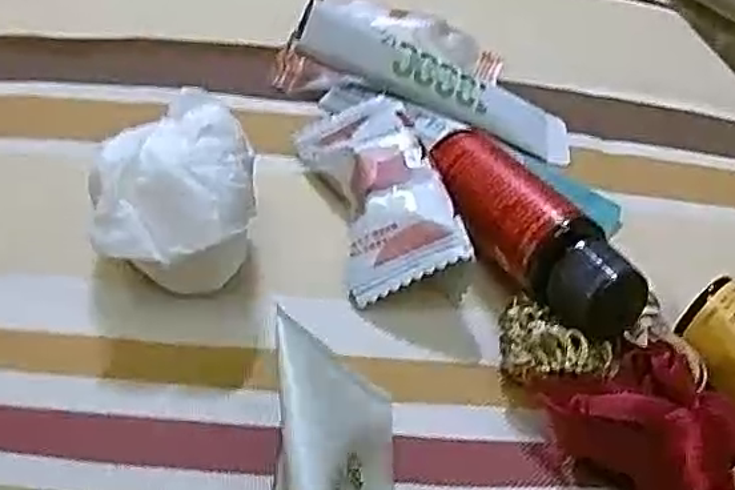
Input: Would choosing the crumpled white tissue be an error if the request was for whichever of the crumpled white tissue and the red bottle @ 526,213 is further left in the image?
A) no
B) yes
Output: A
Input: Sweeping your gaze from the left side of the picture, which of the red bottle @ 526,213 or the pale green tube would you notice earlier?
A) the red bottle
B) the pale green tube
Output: B
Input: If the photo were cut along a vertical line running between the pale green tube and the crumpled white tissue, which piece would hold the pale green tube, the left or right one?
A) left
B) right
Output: B
